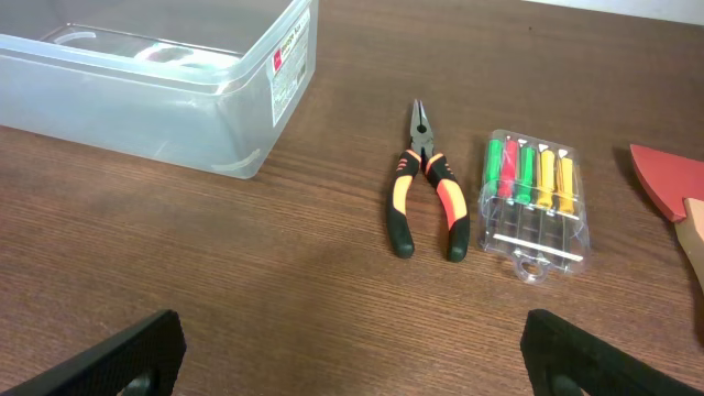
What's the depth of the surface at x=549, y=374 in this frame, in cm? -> 8 cm
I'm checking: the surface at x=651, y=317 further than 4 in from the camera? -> yes
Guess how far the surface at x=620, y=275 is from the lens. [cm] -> 24 cm
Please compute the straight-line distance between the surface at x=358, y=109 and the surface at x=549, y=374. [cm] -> 28 cm
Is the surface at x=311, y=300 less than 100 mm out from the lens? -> no
